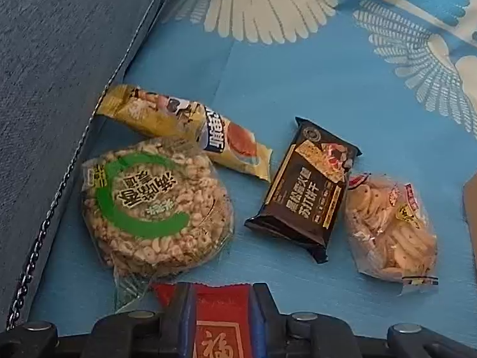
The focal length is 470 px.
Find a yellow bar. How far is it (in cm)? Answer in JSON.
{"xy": [185, 127], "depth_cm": 29.2}
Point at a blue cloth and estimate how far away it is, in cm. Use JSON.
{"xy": [303, 60], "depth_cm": 41.3}
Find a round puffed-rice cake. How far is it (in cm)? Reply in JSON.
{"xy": [156, 214], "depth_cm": 24.9}
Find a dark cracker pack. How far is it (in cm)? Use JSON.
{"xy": [303, 188], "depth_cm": 29.9}
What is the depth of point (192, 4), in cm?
41.7
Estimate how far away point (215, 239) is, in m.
0.251
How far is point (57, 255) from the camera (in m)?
0.246
